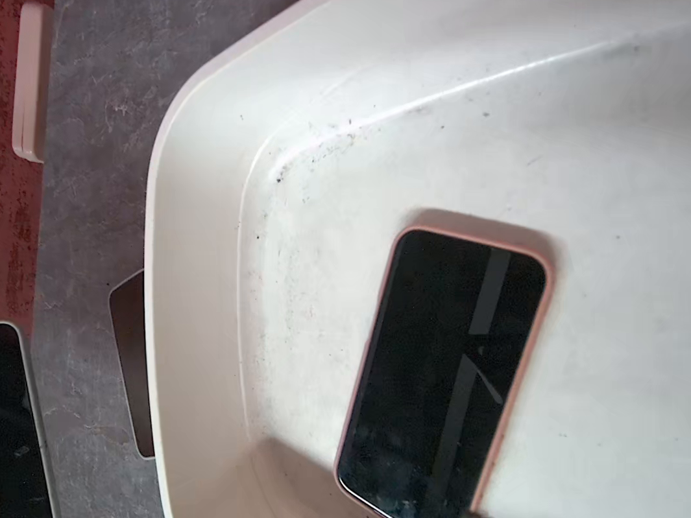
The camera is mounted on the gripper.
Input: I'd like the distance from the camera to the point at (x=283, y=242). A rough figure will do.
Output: 0.30 m
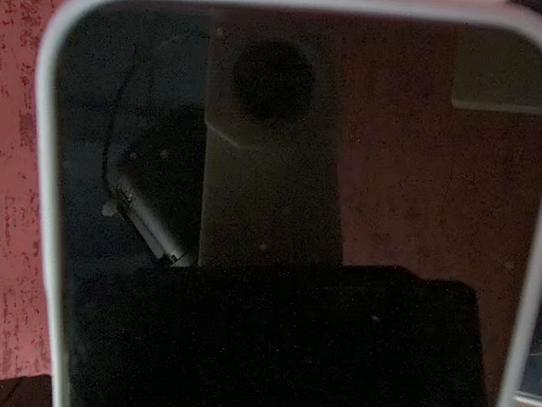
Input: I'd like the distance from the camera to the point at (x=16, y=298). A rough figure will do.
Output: 0.63 m
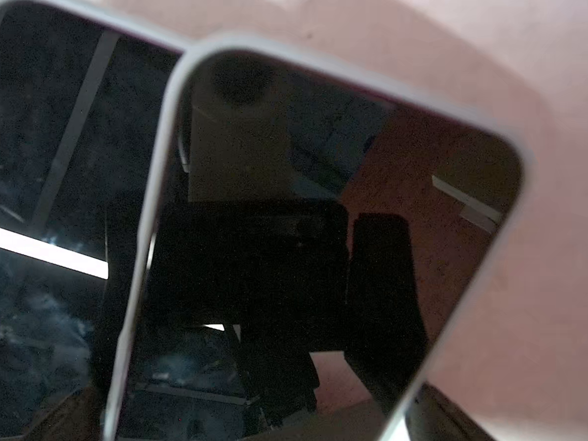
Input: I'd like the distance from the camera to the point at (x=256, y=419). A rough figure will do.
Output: 0.10 m
